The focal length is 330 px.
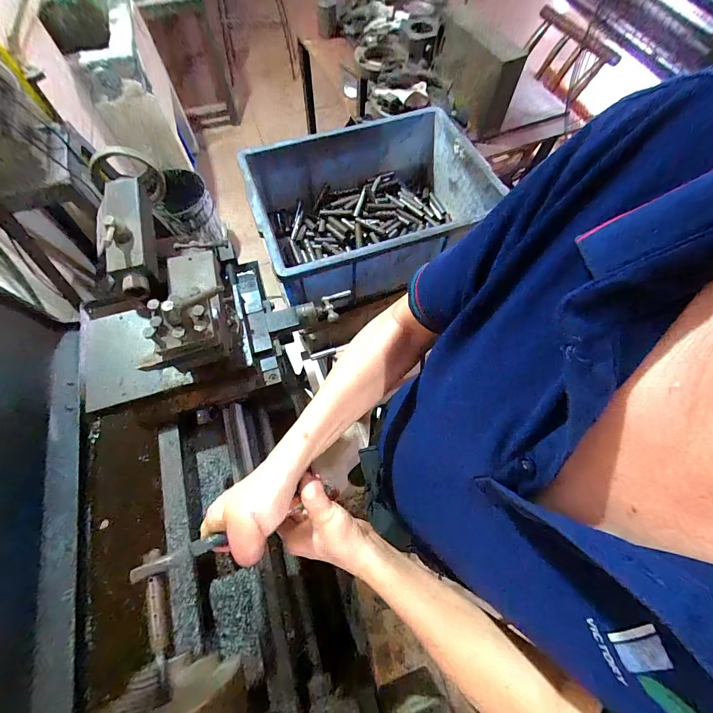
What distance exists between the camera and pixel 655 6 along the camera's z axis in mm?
1297

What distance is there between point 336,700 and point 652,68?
7.880 ft

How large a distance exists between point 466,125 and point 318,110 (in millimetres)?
763

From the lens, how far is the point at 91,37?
1415mm

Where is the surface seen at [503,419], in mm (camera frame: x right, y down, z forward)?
(95, 41, 215)

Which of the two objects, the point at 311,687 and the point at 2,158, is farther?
the point at 2,158

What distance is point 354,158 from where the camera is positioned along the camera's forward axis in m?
0.815

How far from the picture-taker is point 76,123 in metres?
1.268

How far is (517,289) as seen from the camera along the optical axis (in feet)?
0.707

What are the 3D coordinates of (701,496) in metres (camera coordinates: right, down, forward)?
(0.147, 0.060, 0.142)

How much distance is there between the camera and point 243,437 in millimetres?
493

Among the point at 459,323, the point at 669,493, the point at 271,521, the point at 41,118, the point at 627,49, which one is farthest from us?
the point at 627,49

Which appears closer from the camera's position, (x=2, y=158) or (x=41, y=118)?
(x=2, y=158)

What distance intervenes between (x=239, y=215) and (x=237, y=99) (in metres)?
0.807

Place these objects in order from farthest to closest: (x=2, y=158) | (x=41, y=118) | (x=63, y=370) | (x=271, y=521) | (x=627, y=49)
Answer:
(x=627, y=49)
(x=41, y=118)
(x=2, y=158)
(x=63, y=370)
(x=271, y=521)

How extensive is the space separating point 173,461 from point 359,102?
1216 mm

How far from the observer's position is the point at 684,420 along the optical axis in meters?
0.145

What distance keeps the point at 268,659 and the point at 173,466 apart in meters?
0.264

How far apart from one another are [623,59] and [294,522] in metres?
2.068

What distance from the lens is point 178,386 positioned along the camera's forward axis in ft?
1.539

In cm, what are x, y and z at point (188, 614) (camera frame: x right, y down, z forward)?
(-20.2, 30.9, 40.0)

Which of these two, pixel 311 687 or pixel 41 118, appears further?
pixel 41 118

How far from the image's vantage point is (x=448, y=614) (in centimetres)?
31.2
